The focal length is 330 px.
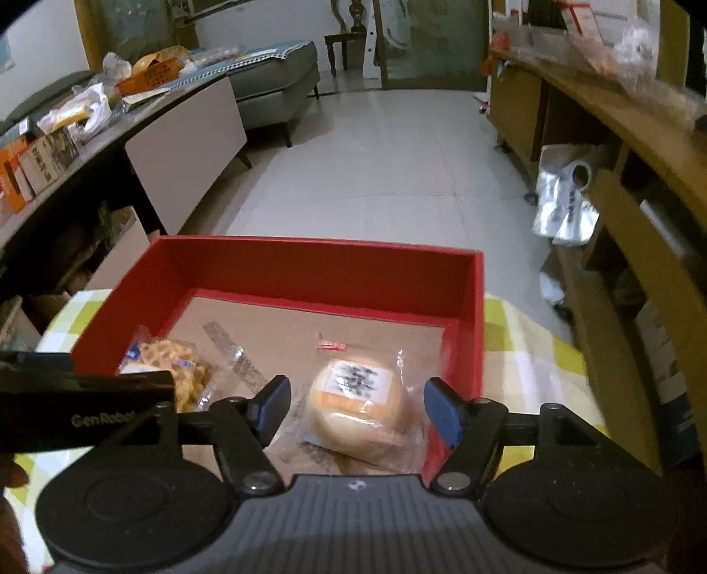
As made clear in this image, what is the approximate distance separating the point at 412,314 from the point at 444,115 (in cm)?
147.8

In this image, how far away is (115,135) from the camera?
47.7 cm

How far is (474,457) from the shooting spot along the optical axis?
2.51 inches

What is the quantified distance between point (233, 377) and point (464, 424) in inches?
7.58

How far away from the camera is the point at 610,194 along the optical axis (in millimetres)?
313

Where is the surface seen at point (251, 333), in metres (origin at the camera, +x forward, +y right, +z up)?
(0.264, -0.088, -0.022)

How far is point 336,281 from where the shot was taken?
9.82 inches

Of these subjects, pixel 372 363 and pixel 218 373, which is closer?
pixel 372 363

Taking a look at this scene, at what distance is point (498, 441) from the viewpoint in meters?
0.071

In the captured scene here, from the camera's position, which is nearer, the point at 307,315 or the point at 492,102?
the point at 307,315

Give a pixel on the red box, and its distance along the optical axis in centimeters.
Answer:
[318, 270], 24.6 centimeters

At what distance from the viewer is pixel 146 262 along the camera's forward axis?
0.253 meters

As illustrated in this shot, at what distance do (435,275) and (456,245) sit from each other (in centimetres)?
53.4

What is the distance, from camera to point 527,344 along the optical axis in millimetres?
235

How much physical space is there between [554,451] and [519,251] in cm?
72.4

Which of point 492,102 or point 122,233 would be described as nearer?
point 122,233

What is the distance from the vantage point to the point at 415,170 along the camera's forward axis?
963mm

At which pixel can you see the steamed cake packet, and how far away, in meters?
(360, 408), 0.159 meters

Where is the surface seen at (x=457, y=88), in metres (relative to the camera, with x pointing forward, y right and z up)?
(1.745, 0.662, 1.441)
